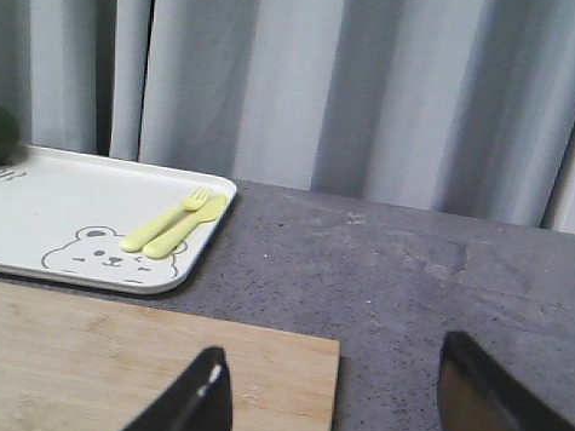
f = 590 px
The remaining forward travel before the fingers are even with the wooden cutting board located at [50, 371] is 221 mm.
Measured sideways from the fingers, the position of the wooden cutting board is 179 mm to the left.
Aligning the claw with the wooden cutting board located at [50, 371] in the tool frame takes 179 mm to the left and 150 mm down.
